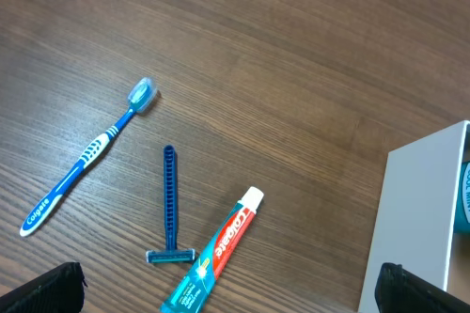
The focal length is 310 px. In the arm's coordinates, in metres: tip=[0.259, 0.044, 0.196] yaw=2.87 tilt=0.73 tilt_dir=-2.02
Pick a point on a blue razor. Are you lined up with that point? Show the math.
Blue razor: pixel (173, 255)
Where the gripper would land, going straight down: (195, 260)
Offset right in the image: about -0.020 m
Offset up in the image: about 0.004 m
Image right, in the arm's axes = (cos(yaw), sin(yaw)) = (cos(2.87), sin(2.87)) = (-0.963, 0.268)
Image up, in the arm's axes = (-sin(yaw), cos(yaw)) = (-0.268, -0.963)
Move = offset right * image right + offset up * image up = -0.020 * (-0.963, 0.268) + 0.004 * (-0.268, -0.963) = (0.018, -0.009) m
Goal = tip + move = (0.259, 0.044) + (0.018, -0.009) = (0.277, 0.035) m
Distance to move = sqrt(0.018^2 + (-0.009)^2) = 0.02012 m
Lined up (within 0.02 m)? 0.02012 >= 0.02, so no
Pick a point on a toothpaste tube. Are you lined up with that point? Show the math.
Toothpaste tube: pixel (184, 304)
Where the gripper would land, going straight down: (195, 260)
Offset right in the image: about -0.007 m
Offset up in the image: about -0.038 m
Image right, in the arm's axes = (cos(yaw), sin(yaw)) = (cos(2.87), sin(2.87)) = (-0.963, 0.268)
Image up, in the arm's axes = (-sin(yaw), cos(yaw)) = (-0.268, -0.963)
Move = offset right * image right + offset up * image up = -0.007 * (-0.963, 0.268) + (-0.038) * (-0.268, -0.963) = (0.017, 0.035) m
Goal = tip + move = (0.259, 0.044) + (0.017, 0.035) = (0.276, 0.079) m
Distance to move = sqrt(0.017^2 + 0.035^2) = 0.039 m
Lined up (within 0.02 m)? 0.039 >= 0.02, so no
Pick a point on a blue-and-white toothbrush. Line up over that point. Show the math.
Blue-and-white toothbrush: pixel (144, 92)
Where the gripper would land, going straight down: (195, 260)
Offset right in the image: about -0.058 m
Offset up in the image: about 0.160 m
Image right, in the arm's axes = (cos(yaw), sin(yaw)) = (cos(2.87), sin(2.87)) = (-0.963, 0.268)
Image up, in the arm's axes = (-sin(yaw), cos(yaw)) = (-0.268, -0.963)
Move = offset right * image right + offset up * image up = -0.058 * (-0.963, 0.268) + 0.160 * (-0.268, -0.963) = (0.013, -0.170) m
Goal = tip + move = (0.259, 0.044) + (0.013, -0.170) = (0.272, -0.126) m
Distance to move = sqrt(0.013^2 + (-0.170)^2) = 0.170 m
Already lined up (within 0.02 m)? 0.170 >= 0.02, so no
